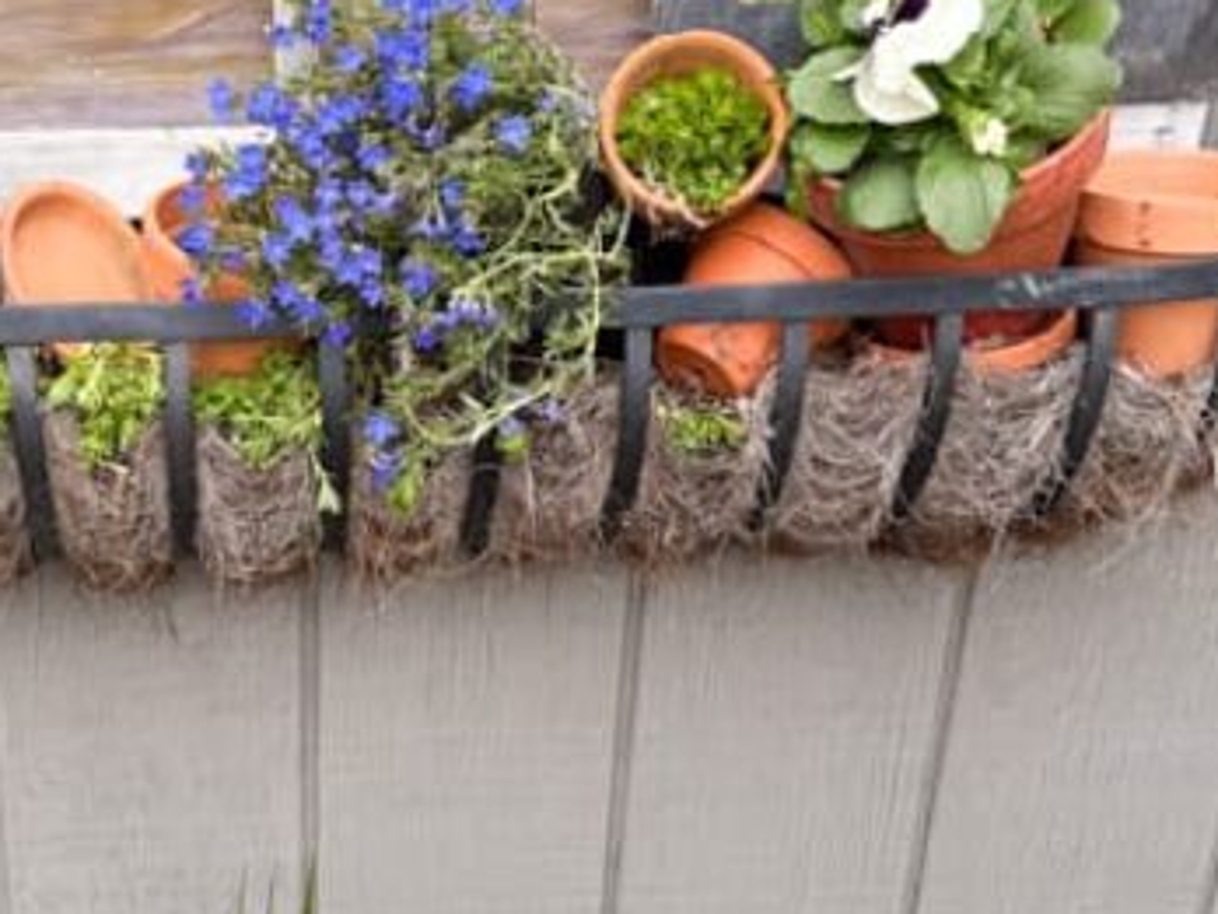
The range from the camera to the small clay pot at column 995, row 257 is 1.21 meters.
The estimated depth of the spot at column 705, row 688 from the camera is 1.43 meters.
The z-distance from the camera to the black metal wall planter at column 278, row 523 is 1.23 meters.
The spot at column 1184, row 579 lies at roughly 1.43 meters from the camera.
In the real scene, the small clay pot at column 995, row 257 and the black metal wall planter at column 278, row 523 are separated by 0.34 meters, point to point.
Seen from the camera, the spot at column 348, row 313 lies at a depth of 1.17 meters.
